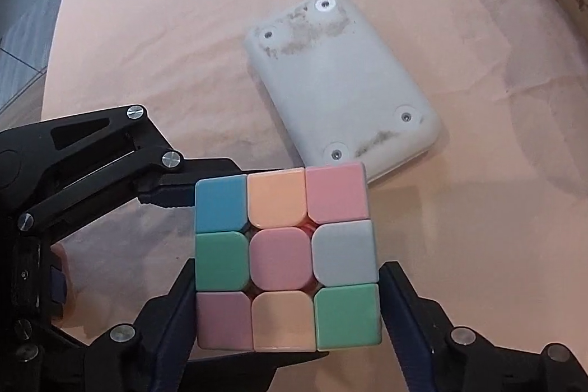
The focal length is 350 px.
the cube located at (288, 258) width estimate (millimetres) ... 19
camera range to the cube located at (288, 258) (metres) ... 0.10
